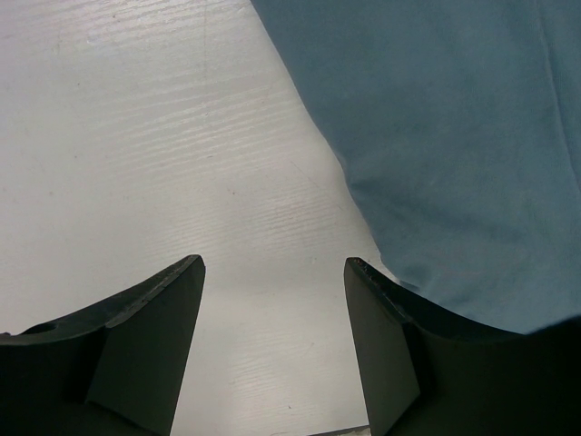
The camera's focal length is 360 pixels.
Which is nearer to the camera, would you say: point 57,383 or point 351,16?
Point 57,383
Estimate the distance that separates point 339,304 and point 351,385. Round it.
Approx. 9 centimetres
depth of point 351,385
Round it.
Approx. 29 centimetres
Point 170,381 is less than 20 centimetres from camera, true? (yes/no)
Yes
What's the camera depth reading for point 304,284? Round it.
Approx. 25 centimetres
